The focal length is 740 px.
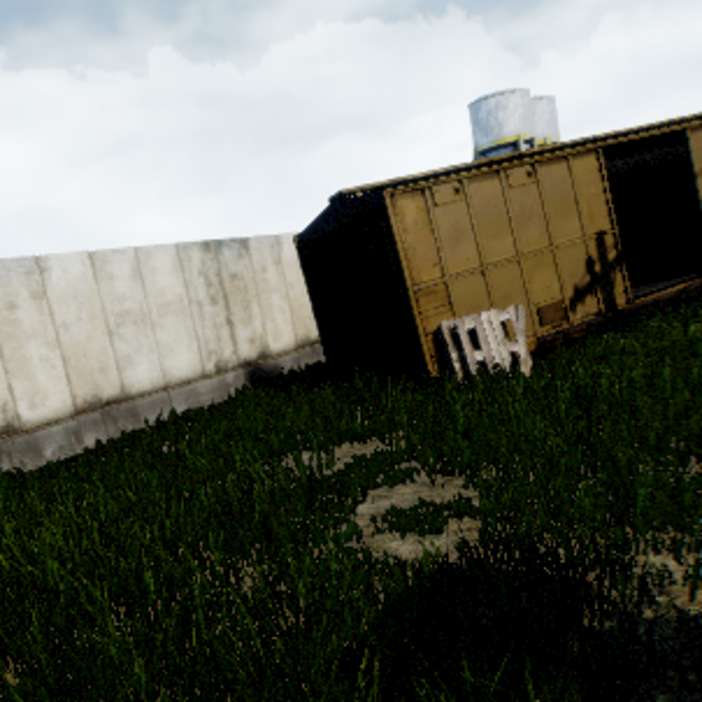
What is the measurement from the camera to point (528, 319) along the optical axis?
14323 mm

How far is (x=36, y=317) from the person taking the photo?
508 inches

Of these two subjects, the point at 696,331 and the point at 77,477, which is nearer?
the point at 77,477

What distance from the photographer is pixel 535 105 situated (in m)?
59.4

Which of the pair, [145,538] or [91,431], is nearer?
[145,538]

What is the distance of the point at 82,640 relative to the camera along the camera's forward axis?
4690 millimetres

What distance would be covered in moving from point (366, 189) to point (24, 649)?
11350 millimetres

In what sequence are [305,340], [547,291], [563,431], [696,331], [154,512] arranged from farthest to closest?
[305,340], [547,291], [696,331], [563,431], [154,512]

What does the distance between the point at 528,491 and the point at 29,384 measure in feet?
31.0

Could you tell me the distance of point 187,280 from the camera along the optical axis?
16.4m

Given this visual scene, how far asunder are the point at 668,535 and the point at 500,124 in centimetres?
5263

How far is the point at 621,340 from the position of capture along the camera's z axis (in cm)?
1348

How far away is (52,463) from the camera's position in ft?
38.8

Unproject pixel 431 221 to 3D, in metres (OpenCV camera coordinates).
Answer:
(1.28, -2.11, 13.31)

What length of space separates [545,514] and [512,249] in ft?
29.9

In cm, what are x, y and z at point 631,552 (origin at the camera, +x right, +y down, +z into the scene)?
(196, 145, 538)

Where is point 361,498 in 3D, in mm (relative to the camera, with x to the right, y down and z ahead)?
(92, 1586, 7823)

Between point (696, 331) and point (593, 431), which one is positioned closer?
point (593, 431)

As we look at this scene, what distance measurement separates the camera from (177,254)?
1620 centimetres

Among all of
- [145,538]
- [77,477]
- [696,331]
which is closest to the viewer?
[145,538]

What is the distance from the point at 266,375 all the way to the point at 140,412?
4243 millimetres

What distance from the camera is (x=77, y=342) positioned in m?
13.6

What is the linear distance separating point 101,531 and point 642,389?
20.8 feet
